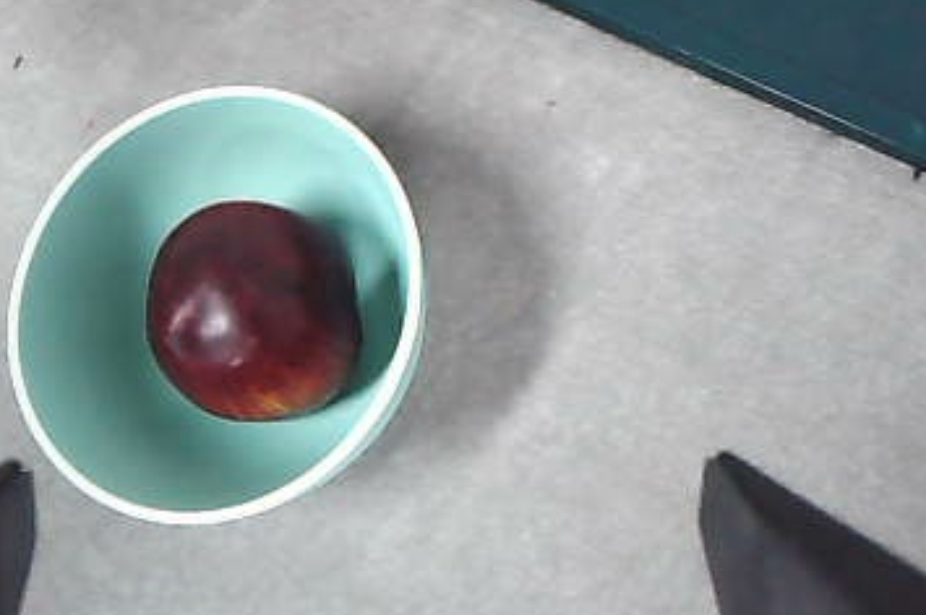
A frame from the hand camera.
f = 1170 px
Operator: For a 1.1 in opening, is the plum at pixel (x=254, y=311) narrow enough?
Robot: no
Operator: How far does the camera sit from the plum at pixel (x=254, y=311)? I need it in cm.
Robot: 30.5 cm
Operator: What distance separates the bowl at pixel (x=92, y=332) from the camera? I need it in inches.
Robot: 13.5 in
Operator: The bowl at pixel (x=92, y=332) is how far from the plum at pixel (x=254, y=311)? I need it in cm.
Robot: 6.4 cm
